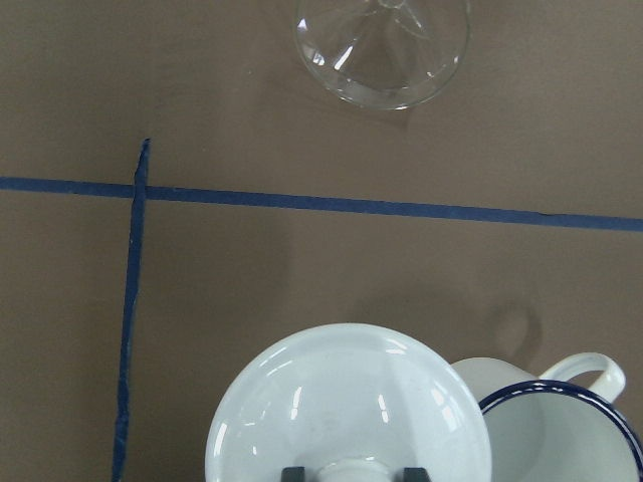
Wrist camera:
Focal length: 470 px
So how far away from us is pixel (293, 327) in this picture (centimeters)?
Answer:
33.5 cm
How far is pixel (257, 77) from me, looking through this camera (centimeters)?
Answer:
34.5 cm
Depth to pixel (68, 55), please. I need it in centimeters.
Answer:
34.3 cm
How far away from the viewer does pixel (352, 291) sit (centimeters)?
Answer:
33.7 cm
